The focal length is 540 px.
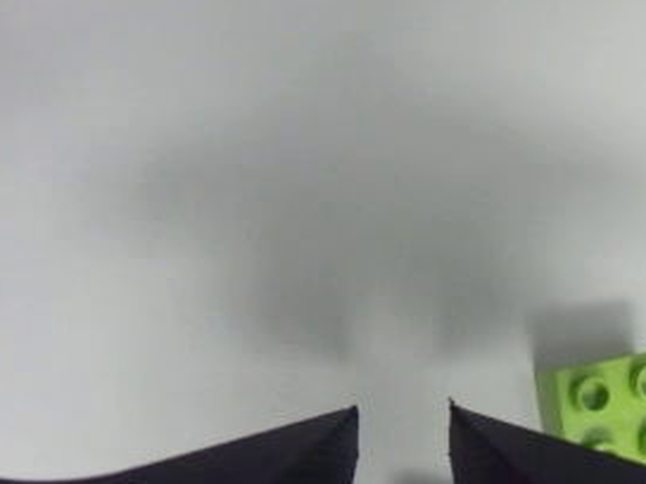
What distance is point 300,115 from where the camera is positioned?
0.16 m

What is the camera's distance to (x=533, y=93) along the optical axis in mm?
156

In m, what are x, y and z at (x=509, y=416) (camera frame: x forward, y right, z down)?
(0.131, 0.048, 0.046)

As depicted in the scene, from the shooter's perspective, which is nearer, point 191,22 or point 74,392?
point 74,392

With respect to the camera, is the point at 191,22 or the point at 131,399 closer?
the point at 131,399

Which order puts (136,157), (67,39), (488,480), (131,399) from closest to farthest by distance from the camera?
(488,480), (131,399), (136,157), (67,39)

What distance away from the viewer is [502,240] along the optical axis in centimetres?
14.4

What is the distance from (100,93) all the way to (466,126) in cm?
12.5

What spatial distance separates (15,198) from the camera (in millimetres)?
169

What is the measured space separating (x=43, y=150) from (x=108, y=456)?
0.344 feet

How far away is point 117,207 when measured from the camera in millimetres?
162

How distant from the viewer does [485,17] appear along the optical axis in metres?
0.17

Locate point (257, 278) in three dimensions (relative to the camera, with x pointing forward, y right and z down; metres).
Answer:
(0.150, -0.018, 0.010)

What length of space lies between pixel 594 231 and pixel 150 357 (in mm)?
133

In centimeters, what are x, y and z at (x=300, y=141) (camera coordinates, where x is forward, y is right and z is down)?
(16.0, -0.7, -3.0)

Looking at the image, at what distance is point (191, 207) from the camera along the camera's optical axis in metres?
0.16

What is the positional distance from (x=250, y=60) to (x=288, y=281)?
0.07 meters

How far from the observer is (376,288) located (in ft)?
0.47

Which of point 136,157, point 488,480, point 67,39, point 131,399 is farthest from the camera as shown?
point 67,39

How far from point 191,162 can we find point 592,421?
0.13 m

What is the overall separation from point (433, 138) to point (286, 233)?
51 mm

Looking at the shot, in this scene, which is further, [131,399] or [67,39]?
[67,39]

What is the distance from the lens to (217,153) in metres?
0.16
